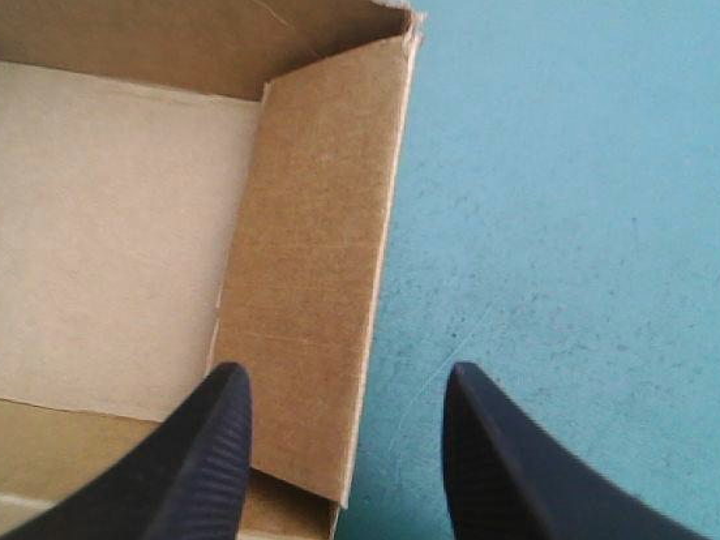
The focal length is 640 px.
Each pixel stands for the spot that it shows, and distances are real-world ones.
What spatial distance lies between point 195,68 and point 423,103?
127 mm

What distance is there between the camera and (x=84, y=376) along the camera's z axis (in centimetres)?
32.1

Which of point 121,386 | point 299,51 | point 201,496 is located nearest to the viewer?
point 201,496

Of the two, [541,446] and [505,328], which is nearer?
[541,446]

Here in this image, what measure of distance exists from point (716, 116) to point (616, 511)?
357mm

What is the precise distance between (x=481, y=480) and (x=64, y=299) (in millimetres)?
284

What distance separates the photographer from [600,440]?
336 millimetres

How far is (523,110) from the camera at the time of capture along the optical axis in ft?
1.191

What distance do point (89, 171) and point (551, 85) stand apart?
10.15 inches

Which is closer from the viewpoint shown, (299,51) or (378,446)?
(299,51)

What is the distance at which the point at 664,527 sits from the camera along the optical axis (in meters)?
0.073

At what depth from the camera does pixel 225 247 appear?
0.334 metres

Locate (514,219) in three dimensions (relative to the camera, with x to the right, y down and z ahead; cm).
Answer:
(8.4, -2.7, 35.3)

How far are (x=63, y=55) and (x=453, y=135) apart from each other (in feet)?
0.683

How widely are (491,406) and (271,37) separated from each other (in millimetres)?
211

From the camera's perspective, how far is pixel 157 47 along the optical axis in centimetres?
29.3

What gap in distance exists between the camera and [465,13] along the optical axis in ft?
1.215

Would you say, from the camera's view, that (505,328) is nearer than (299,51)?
No

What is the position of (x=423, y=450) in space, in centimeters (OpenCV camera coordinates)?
(3.2, 9.0, 33.0)

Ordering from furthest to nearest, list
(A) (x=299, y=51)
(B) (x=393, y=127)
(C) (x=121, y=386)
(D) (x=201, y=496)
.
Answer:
(C) (x=121, y=386), (A) (x=299, y=51), (B) (x=393, y=127), (D) (x=201, y=496)

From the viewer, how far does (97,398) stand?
1.050 ft

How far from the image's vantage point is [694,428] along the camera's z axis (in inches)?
13.35

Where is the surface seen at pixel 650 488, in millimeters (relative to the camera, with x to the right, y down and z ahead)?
(143, 108, 333)
